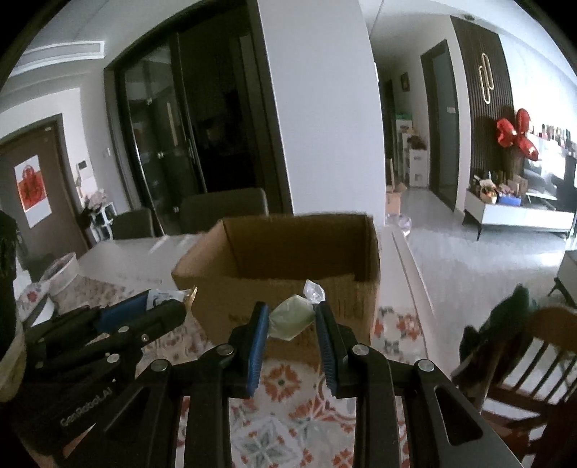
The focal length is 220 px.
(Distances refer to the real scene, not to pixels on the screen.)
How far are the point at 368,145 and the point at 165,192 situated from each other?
5.403 feet

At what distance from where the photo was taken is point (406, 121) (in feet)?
9.780

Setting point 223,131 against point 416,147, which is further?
point 416,147

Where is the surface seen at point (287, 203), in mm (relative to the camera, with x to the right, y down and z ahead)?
(-26, -285, 1409)

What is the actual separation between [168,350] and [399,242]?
531 millimetres

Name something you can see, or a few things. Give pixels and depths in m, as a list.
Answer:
- pale green wrapped candy (291, 319): 0.115 m
- patterned tablecloth (281, 385): 0.247 m

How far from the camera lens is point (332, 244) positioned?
32.2 centimetres

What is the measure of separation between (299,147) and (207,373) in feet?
4.280

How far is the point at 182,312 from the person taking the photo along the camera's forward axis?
0.127m

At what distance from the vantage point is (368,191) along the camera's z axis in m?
1.269

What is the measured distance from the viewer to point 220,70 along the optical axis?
3.764 ft

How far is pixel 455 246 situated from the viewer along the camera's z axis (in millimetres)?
1566

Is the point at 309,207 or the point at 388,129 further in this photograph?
the point at 388,129

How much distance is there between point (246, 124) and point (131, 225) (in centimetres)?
102.8

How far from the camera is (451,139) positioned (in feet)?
6.502

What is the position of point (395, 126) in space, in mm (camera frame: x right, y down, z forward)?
(1764, -2076, 3078)

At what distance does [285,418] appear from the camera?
0.677 feet

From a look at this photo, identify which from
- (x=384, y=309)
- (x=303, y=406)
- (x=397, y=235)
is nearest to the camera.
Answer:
(x=303, y=406)
